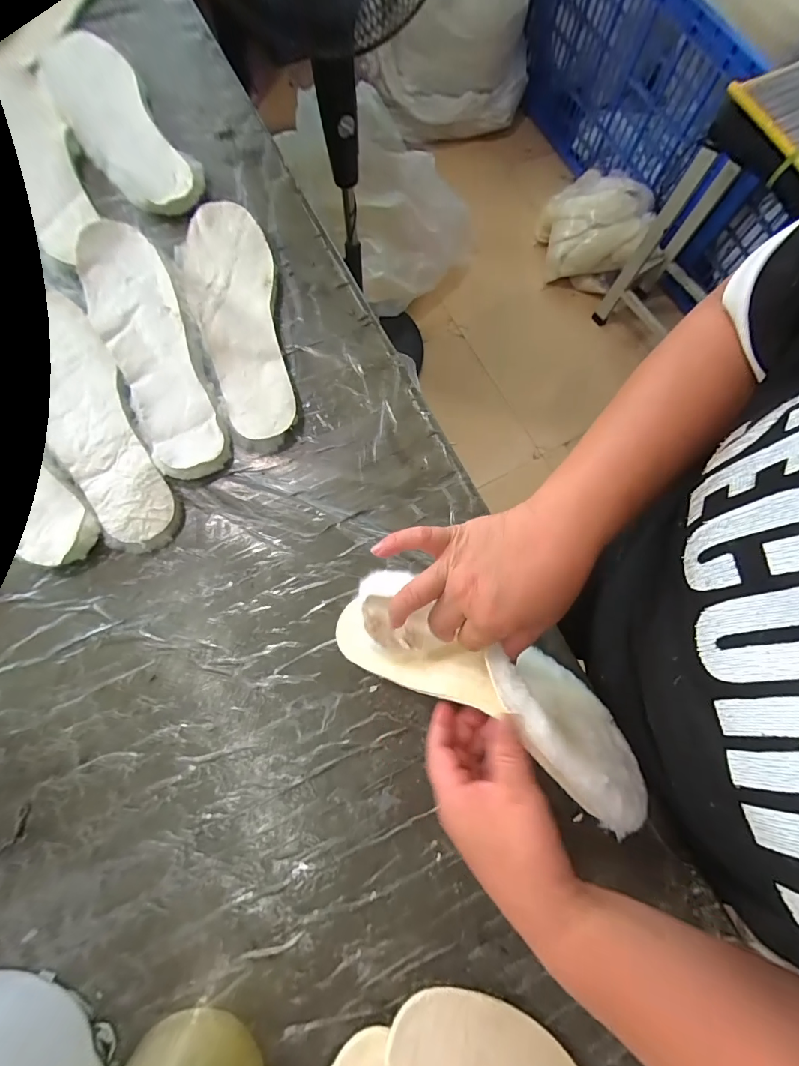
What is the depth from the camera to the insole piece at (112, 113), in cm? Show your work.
Edges: (59, 40), (181, 215)
Physical size across the view ≈ 23.3 cm
Size in the image = √((181 − 59)² + (215 − 40)²) = 213 px
Focal length ≈ 430 px
Distance = focal length × physical size / size in the image = 430 × 23.3 / 213 = 47.0 cm
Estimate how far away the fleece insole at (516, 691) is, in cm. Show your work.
Edges: (343, 608), (646, 810)
Physical size across the view ≈ 28.8 cm
Size in the image = √((646 − 343)² + (810 − 608)²) = 364 px
Distance = focal length × physical size / size in the image = 430 × 28.8 / 364 = 34.0 cm
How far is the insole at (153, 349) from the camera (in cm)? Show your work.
Edges: (101, 219), (195, 478)
Physical size across the view ≈ 26.8 cm
Size in the image = √((195 − 101)² + (478 − 219)²) = 276 px
Distance = focal length × physical size / size in the image = 430 × 26.8 / 276 = 41.8 cm
